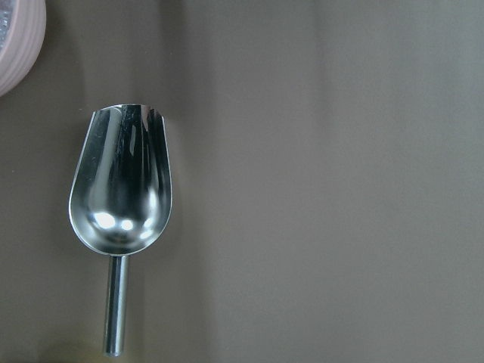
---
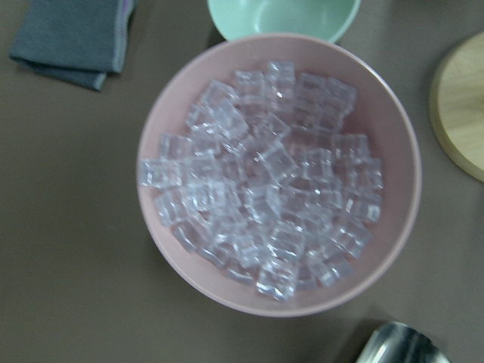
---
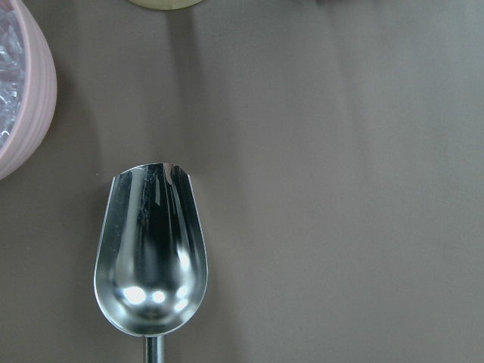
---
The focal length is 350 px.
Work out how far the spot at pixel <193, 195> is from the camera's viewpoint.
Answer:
12.9 inches
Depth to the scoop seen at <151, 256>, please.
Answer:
12.0 inches
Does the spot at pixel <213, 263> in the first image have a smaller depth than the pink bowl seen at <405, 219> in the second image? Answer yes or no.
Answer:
No
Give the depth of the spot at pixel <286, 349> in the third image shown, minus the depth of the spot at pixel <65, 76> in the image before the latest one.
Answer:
-2.2 inches
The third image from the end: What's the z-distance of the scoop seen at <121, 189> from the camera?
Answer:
13.3 inches
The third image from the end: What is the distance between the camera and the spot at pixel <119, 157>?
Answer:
13.4 inches
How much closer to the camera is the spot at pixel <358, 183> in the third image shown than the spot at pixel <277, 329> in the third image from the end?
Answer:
2.0 inches
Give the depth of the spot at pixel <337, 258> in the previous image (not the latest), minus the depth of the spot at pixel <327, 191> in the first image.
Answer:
-3.5 inches
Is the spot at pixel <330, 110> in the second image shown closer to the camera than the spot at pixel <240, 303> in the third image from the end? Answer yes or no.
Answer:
Yes
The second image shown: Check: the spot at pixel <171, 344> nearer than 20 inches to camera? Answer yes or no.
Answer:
Yes
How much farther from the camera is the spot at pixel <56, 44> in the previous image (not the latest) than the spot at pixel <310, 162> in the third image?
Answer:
2.3 inches
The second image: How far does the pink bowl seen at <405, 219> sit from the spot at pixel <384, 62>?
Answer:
7.3 inches
